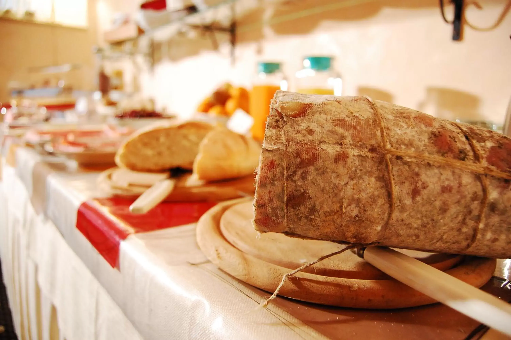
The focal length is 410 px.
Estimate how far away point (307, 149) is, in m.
0.41
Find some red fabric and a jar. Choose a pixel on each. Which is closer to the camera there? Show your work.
Red fabric: pixel (125, 223), depth ≈ 59.6 cm
Jar: pixel (264, 95), depth ≈ 116.0 cm
Compare the depths: 59.6 < 116.0
Answer: red fabric
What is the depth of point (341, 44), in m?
1.20
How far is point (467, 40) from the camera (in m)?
0.91
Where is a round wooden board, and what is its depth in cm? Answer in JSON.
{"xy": [317, 282], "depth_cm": 42.3}
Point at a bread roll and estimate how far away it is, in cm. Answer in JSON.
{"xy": [163, 146], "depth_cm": 80.2}
